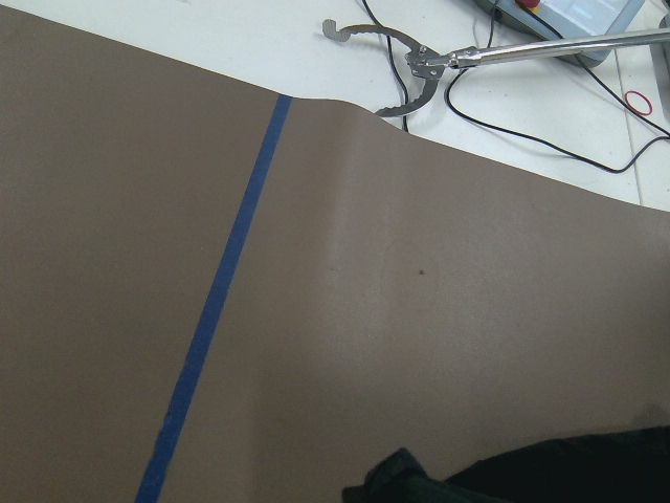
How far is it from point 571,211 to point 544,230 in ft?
0.112

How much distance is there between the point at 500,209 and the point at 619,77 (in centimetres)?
45.5

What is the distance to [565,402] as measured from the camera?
0.302 m

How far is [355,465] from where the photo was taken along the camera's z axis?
257 mm

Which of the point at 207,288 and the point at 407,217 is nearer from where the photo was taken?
the point at 207,288

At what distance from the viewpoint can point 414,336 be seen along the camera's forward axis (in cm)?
29.9

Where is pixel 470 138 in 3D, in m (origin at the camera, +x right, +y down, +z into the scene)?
(0.151, -0.129, 0.545)

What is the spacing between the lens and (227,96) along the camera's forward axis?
0.352 meters

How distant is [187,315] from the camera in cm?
27.3

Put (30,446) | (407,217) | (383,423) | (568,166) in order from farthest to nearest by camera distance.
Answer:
(568,166) → (407,217) → (383,423) → (30,446)

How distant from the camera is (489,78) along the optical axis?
1.966 feet

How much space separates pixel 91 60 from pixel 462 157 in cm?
27.8

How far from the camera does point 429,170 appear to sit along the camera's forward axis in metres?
0.364

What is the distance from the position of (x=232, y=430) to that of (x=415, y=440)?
100 millimetres

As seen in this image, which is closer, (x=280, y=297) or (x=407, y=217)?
(x=280, y=297)

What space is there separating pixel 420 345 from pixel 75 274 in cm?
20.2

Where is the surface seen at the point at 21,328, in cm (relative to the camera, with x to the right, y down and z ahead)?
(-16.2, 3.8, 25.0)

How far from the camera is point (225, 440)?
248 mm

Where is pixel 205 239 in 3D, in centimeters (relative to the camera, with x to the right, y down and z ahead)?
(-7.9, -0.9, 29.7)

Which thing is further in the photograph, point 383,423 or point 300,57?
point 300,57

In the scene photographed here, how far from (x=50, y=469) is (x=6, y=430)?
29mm

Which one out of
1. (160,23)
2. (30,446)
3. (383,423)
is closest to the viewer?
(30,446)

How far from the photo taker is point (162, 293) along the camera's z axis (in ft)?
0.905
